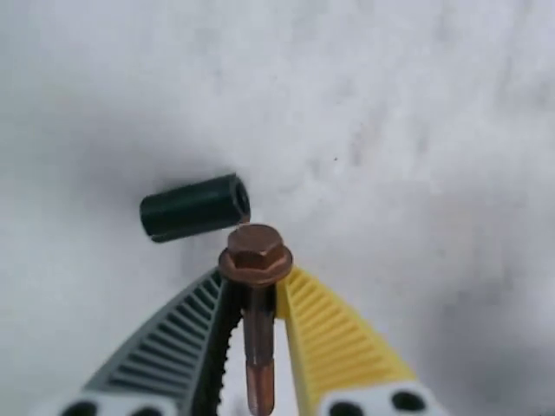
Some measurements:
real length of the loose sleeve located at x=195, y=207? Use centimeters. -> It measures roughly 3.9 centimeters.
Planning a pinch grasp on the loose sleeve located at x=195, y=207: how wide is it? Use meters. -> The loose sleeve located at x=195, y=207: about 0.018 meters.
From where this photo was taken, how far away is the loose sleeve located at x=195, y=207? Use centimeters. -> Somewhere near 13.4 centimeters.
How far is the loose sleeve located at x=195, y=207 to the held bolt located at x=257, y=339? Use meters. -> Best guess: 0.048 meters.
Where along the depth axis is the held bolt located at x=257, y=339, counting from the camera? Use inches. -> 4.9 inches, roughly.
